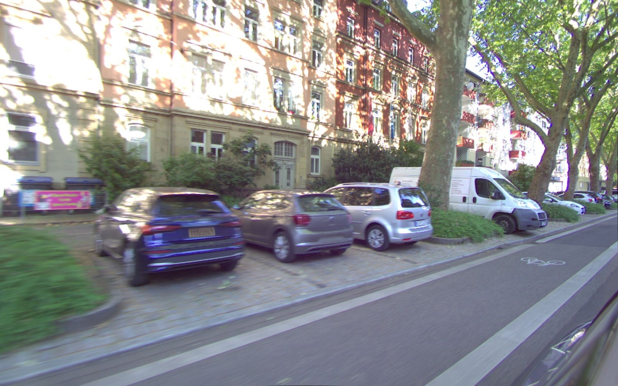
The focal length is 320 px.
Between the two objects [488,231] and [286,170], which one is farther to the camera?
[286,170]

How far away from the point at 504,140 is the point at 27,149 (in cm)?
5028

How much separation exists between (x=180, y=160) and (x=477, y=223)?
36.0ft

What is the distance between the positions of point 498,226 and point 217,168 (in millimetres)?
10867

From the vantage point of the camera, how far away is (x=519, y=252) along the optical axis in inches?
326

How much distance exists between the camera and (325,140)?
22.5 metres

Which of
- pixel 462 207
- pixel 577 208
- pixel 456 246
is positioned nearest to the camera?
pixel 456 246

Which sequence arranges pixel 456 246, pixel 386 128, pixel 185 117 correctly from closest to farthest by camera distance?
pixel 456 246 → pixel 185 117 → pixel 386 128

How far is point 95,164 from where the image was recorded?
11.0 metres

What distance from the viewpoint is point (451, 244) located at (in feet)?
28.8

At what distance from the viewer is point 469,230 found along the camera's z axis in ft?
30.6

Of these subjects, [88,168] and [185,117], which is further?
[185,117]

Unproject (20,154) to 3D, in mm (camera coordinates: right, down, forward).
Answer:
(-11066, -1298, 12440)

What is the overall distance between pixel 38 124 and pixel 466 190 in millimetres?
17018

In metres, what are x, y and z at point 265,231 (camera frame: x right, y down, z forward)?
(-0.86, 0.88, 6.91)

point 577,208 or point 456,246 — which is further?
point 577,208

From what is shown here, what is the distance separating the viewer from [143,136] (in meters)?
15.2

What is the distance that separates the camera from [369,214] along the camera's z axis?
806 centimetres

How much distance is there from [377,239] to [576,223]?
1394 centimetres

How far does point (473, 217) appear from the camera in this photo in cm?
1053

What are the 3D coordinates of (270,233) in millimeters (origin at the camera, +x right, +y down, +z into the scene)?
(-733, 898, 6759)

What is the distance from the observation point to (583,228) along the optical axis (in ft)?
44.1

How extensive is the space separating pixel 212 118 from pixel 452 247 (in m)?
12.8
